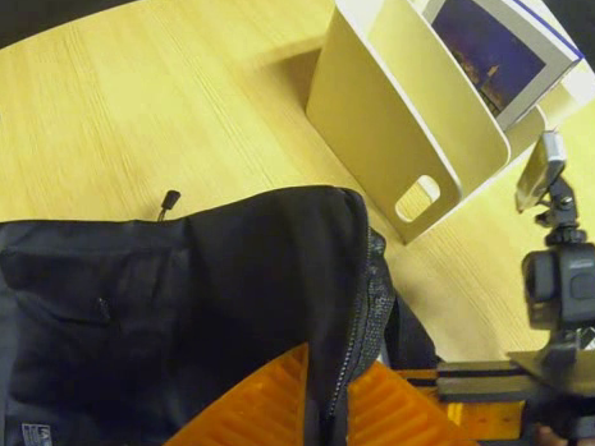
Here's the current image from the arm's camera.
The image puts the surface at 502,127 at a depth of 15.1 inches.
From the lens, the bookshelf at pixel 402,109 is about 12.8 inches away.
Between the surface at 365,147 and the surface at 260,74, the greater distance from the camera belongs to the surface at 260,74.
